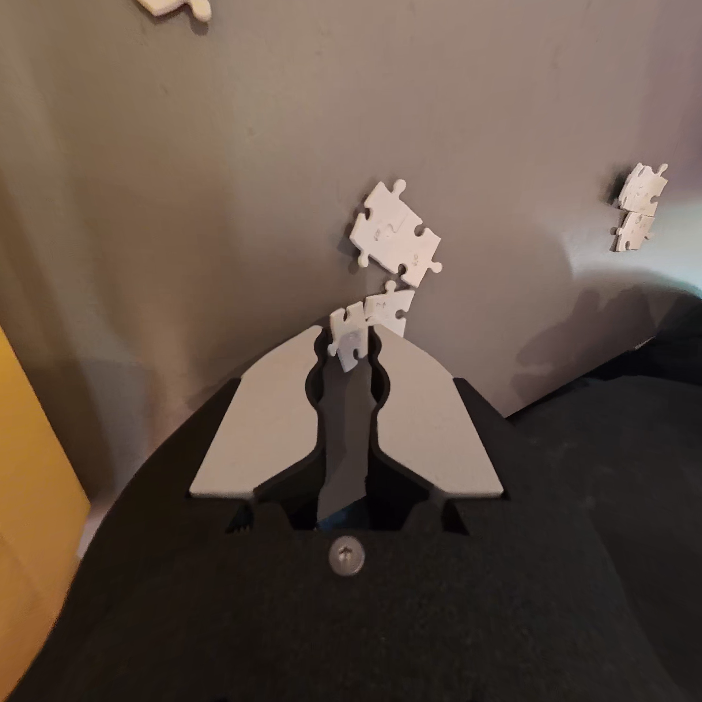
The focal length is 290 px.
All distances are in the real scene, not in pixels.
distance from the spot at pixel (106,235) to the spot at pixel (305,198)? A rough figure will do. Write numbers in words. Answer: Three inches
Which one is more distant from the lens: the spot at pixel (106,235) or the spot at pixel (316,167)? Answer: The spot at pixel (316,167)
By what amount is the spot at pixel (65,491) deeper than the spot at pixel (168,662)? A rough figure will do. Write numbers in words. Answer: Three inches
How far into the scene is the spot at pixel (278,372), counting from the camera? A rough figure will do. Write numbers in words. Answer: Four inches
closer to camera: the spot at pixel (305,198) or the spot at pixel (446,513)? Answer: The spot at pixel (446,513)
distance the spot at pixel (446,513) and the spot at pixel (168,662)
A rough figure will do. Write numbers in words. Answer: Two inches
